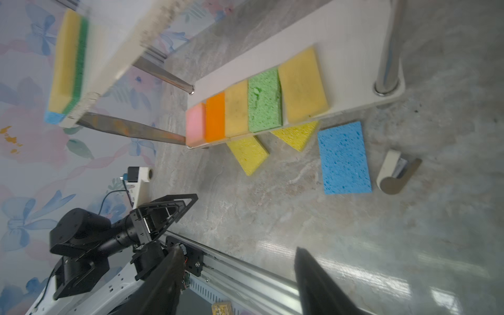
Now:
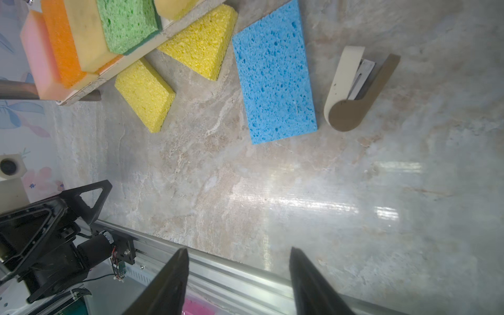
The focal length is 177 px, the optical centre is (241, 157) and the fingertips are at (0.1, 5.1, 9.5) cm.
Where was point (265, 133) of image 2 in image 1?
[335, 188]
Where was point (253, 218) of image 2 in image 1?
[318, 247]
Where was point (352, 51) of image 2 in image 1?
[393, 152]
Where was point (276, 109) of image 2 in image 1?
[343, 175]
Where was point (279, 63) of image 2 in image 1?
[347, 150]
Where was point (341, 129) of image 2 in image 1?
[388, 193]
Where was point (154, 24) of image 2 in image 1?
[280, 123]
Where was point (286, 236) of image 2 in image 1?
[345, 265]
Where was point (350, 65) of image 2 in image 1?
[393, 159]
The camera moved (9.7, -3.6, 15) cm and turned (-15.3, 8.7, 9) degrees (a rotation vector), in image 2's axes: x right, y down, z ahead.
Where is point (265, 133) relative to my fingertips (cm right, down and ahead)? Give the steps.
Same point in image 1: (335, 188)
Lens distortion: small
Without the rotation = (335, 188) rotated by (15.3, -8.7, -9) degrees = (303, 128)
Shift in x = 303 - 265 = 38 px
Pixels from centre = 303 - 241 = 62 px
Depth = (focal length * move right - pixels from centre * move ahead) / shift = (177 * 9.7 - 62 * 15) / 38 = (1716.9 - 930) / 38 = 786.9 / 38 = 20.7 cm
Right of the camera: about 2.9 cm
Down from the camera: about -2.6 cm
Offset = (right, down, depth) - fingertips = (2.9, -2.6, 20.7) - (0.1, 5.1, 9.5) = (2.8, -7.7, 11.2) cm
Between the fingers? no
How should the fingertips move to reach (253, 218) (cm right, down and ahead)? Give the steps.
Same point in image 1: (318, 247)
Lens distortion: small
Without the rotation = (318, 247) rotated by (15.3, -8.7, -9) degrees = (291, 181)
Shift in x = 291 - 253 = 38 px
Pixels from centre = 291 - 241 = 50 px
Depth = (focal length * move right - pixels from centre * move ahead) / shift = (177 * 9.7 - 50 * 15) / 38 = (1716.9 - 750) / 38 = 966.9 / 38 = 25.4 cm
Right of the camera: about 1.7 cm
Down from the camera: about 8.2 cm
Offset = (right, down, depth) - fingertips = (1.7, 8.2, 25.4) - (0.1, 5.1, 9.5) = (1.6, 3.1, 15.9) cm
Between the fingers? no
